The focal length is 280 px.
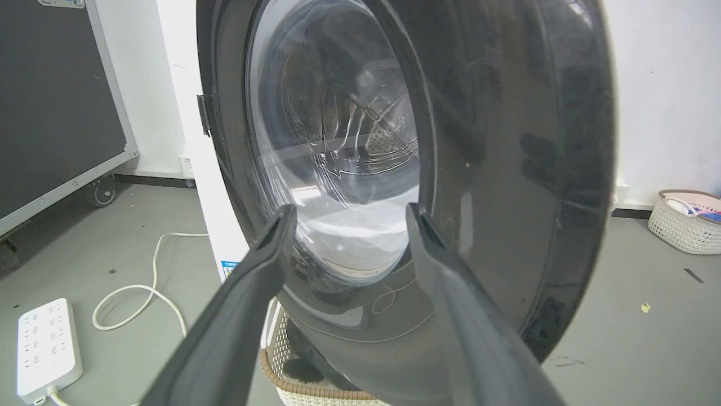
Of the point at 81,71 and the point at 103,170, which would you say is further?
the point at 103,170

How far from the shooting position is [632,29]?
0.773 m

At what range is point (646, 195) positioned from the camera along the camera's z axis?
103.8 centimetres

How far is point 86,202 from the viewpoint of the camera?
3.326 ft

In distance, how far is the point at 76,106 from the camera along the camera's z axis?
2.691 feet

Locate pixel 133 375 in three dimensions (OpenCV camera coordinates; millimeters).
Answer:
(-436, 350, 513)

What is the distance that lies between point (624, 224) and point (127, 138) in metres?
1.969

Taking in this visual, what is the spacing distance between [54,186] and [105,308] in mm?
443

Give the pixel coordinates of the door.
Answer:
(507, 170)

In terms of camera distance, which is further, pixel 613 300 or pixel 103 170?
pixel 103 170

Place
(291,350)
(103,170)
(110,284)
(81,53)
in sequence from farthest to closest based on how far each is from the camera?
(103,170) → (81,53) → (110,284) → (291,350)

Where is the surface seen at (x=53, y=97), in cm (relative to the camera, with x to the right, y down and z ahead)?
(-87.8, -28.5, 74.6)

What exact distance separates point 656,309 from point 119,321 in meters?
1.366

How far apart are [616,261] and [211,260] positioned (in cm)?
127.1

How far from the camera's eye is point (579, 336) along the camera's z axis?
2.077ft

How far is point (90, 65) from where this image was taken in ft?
2.768

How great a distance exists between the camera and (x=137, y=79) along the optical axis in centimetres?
94.9

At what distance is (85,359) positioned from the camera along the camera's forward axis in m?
0.532
